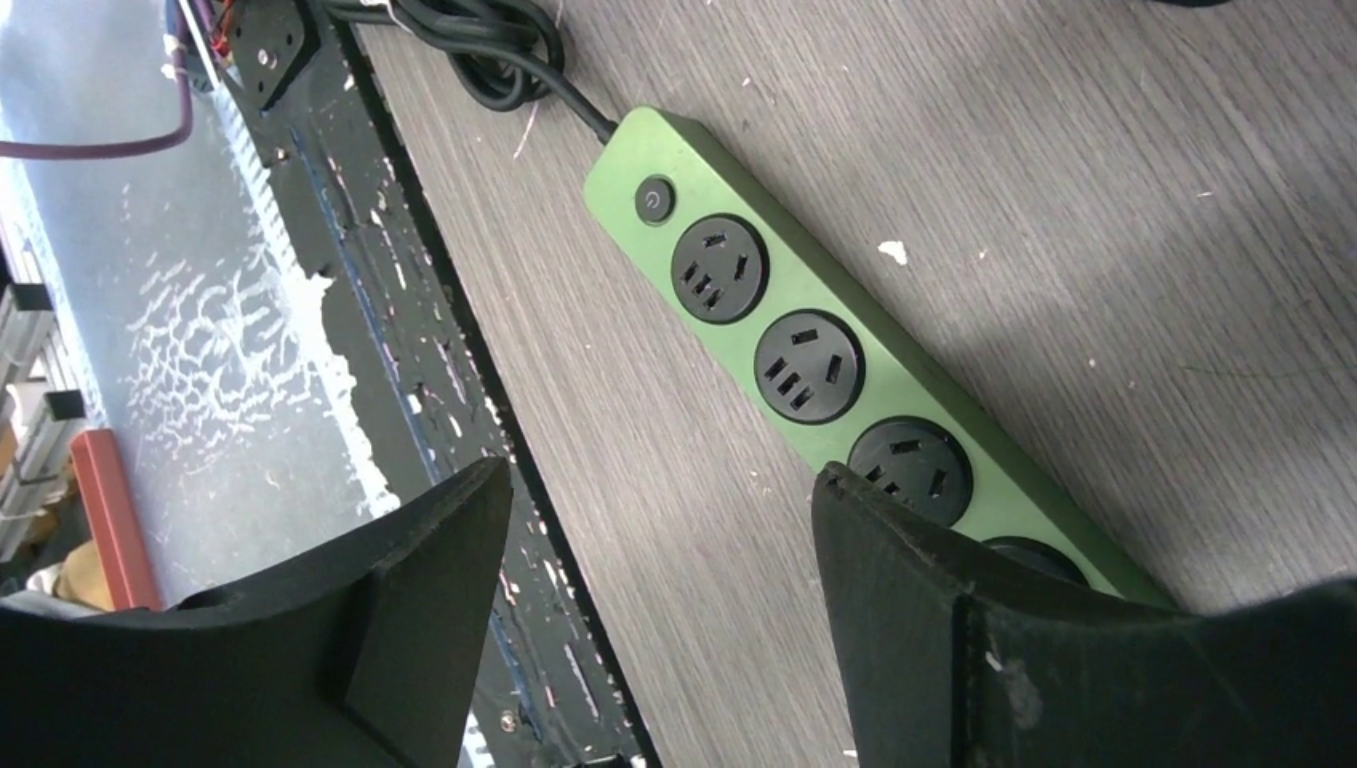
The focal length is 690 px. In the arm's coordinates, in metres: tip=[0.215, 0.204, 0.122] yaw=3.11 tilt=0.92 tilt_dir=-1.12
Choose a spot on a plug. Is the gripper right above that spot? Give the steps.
Plug: pixel (906, 456)
Spot straight below the gripper: (798, 426)
Error right in the image ~ 0.034 m
Error up in the image ~ -0.006 m
Image right, in the arm's axes = (cos(yaw), sin(yaw)) = (cos(3.11), sin(3.11)) = (-1.000, 0.032)
Image up, in the arm's axes = (-sin(yaw), cos(yaw)) = (-0.032, -1.000)
Move = error right * image right + error up * image up = 0.034 * (-1.000, 0.032) + (-0.006) * (-0.032, -1.000) = (-0.034, 0.007) m
New position = tip + move = (0.215, 0.204) + (-0.034, 0.007) = (0.181, 0.211) m
Distance to move = sqrt((-0.034)**2 + 0.007**2) = 0.035 m
Lined up (within 0.02 m)? 0.035 >= 0.02, so no
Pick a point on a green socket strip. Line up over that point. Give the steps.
Green socket strip: pixel (869, 408)
Spot straight below the gripper: (798, 426)
Error right in the image ~ 0.023 m
Error up in the image ~ 0.007 m
Image right, in the arm's axes = (cos(yaw), sin(yaw)) = (cos(3.11), sin(3.11)) = (-1.000, 0.032)
Image up, in the arm's axes = (-sin(yaw), cos(yaw)) = (-0.032, -1.000)
Move = error right * image right + error up * image up = 0.023 * (-1.000, 0.032) + 0.007 * (-0.032, -1.000) = (-0.023, -0.006) m
New position = tip + move = (0.215, 0.204) + (-0.023, -0.006) = (0.192, 0.198) m
Distance to move = sqrt((-0.023)**2 + (-0.006)**2) = 0.024 m
Lined up before moving (within 0.02 m)? 0.024 >= 0.02, so no
